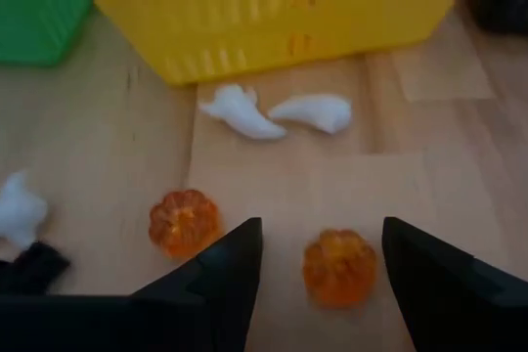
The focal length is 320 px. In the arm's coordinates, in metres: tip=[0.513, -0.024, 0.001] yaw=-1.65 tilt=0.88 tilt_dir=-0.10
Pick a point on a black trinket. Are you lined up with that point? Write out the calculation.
Black trinket: at (20, 269)
Spot straight below the gripper: (321, 231)
Gap right in the picture ≈ -0.095 m
Gap up in the picture ≈ -0.015 m
Picture right, in the arm's axes = (cos(yaw), sin(yaw)) = (cos(-1.65), sin(-1.65)) = (-0.079, -0.997)
Picture up, in the arm's axes = (-sin(yaw), cos(yaw)) = (0.997, -0.079)
Move = gap right * picture right + gap up * picture up = -0.095 * (-0.079, -0.997) + (-0.015) * (0.997, -0.079) = (-0.007, 0.096) m
Target = tip + move = (0.513, -0.024) + (-0.007, 0.096) = (0.506, 0.072) m
Length of the move = sqrt((-0.007)^2 + 0.096^2) = 0.096 m
Lined up (within 0.02 m)? 0.096 >= 0.02, so no
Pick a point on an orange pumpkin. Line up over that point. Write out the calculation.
Orange pumpkin: at (337, 266)
Spot straight below the gripper: (321, 231)
Gap right in the picture ≈ 0.003 m
Gap up in the picture ≈ -0.014 m
Picture right, in the arm's axes = (cos(yaw), sin(yaw)) = (cos(-1.65), sin(-1.65)) = (-0.079, -0.997)
Picture up, in the arm's axes = (-sin(yaw), cos(yaw)) = (0.997, -0.079)
Move = gap right * picture right + gap up * picture up = 0.003 * (-0.079, -0.997) + (-0.014) * (0.997, -0.079) = (-0.014, -0.002) m
Target = tip + move = (0.513, -0.024) + (-0.014, -0.002) = (0.499, -0.026) m
Length of the move = sqrt((-0.014)^2 + (-0.002)^2) = 0.014 m
Lined up before moving (within 0.02 m)? 0.014 < 0.02, so yes
